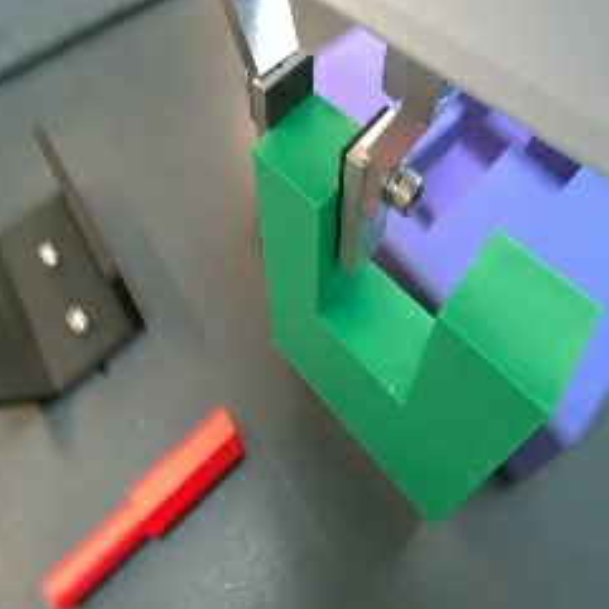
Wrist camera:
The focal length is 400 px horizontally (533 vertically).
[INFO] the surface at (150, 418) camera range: 23 cm
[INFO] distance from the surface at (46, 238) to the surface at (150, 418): 13 cm
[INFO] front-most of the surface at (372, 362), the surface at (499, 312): The surface at (499, 312)
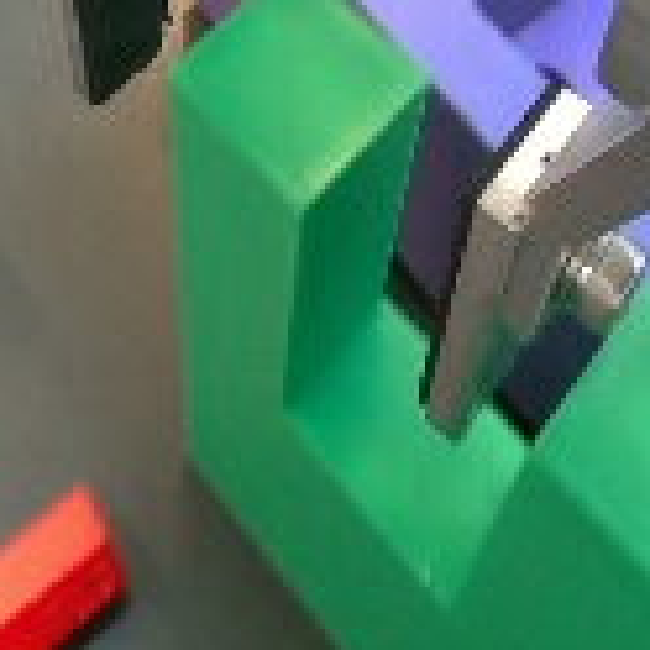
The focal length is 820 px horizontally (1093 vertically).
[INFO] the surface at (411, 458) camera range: 16 cm
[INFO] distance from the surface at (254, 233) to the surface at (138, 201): 12 cm
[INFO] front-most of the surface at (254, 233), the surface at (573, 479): The surface at (573, 479)
